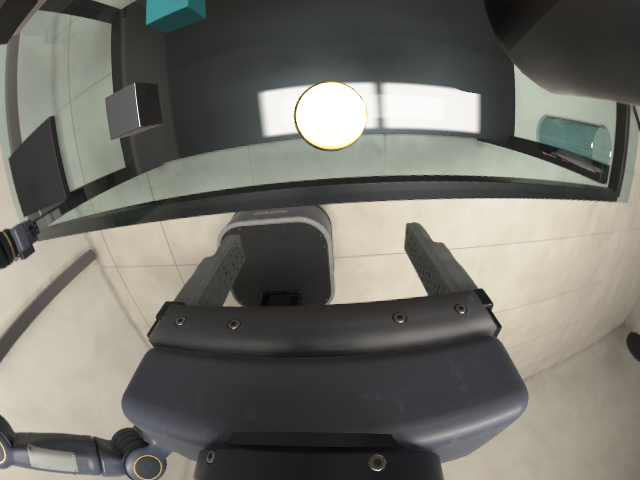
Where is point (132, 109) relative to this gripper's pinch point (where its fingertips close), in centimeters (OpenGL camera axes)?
(-22.5, 15.6, -4.2)

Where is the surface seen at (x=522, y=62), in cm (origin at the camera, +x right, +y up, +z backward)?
(25.8, 22.7, -18.1)

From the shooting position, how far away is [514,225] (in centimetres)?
115.5

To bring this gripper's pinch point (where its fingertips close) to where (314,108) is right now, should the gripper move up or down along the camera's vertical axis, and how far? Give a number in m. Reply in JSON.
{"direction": "up", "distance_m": 0.108}

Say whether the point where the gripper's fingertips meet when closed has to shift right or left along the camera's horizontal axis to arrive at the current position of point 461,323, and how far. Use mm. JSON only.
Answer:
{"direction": "right", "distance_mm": 40}

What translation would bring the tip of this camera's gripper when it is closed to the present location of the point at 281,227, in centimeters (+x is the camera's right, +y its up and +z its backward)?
(-14.5, 4.8, -75.3)

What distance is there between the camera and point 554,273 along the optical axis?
4.355 ft

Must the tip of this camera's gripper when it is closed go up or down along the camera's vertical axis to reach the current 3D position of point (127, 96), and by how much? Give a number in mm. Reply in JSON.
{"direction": "up", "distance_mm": 173}

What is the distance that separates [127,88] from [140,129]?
0.058m

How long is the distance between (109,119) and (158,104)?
0.071 meters

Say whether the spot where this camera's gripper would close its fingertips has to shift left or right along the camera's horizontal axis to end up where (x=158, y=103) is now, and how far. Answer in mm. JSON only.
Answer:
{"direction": "left", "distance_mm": 215}

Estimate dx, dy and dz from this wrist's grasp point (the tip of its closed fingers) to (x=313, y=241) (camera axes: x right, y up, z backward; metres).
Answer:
(-0.027, -0.005, -0.778)

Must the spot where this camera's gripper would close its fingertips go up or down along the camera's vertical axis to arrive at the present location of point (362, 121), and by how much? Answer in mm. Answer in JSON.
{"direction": "up", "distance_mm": 99}

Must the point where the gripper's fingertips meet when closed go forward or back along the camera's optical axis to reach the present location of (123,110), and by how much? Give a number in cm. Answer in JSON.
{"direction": "forward", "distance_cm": 4.1}

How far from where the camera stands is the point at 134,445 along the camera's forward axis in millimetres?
270

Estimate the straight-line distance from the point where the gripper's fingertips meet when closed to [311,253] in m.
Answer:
0.806

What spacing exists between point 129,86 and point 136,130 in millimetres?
58

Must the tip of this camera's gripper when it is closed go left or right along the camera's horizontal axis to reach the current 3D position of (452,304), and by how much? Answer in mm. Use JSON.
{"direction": "right", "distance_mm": 40}

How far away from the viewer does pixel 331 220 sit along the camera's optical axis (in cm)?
117.3

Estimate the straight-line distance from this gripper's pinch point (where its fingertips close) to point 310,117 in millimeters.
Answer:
104
